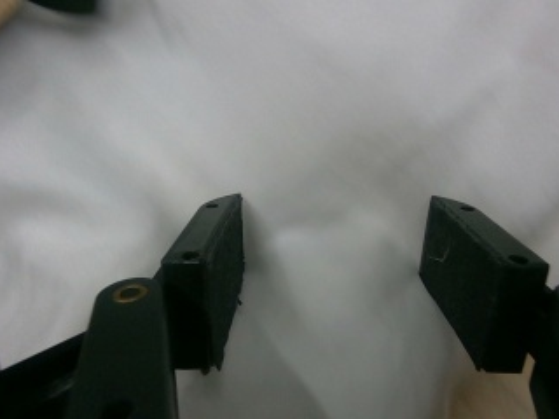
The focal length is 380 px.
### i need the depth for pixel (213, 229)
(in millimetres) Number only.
87

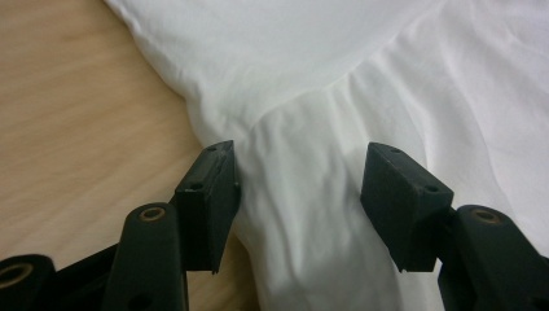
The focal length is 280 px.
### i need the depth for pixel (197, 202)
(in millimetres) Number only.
70

